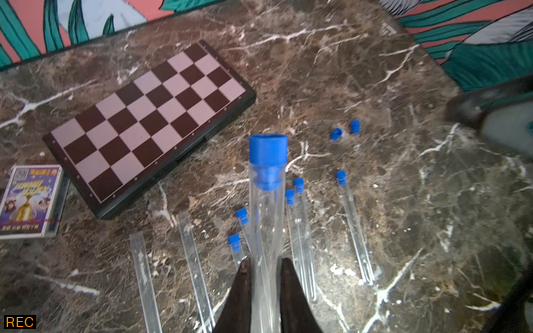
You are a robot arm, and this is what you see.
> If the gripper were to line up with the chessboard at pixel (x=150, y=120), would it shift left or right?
left
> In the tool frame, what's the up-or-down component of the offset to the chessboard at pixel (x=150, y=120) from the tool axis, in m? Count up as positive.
0.011
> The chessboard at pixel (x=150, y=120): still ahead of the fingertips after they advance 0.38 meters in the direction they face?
Nope.
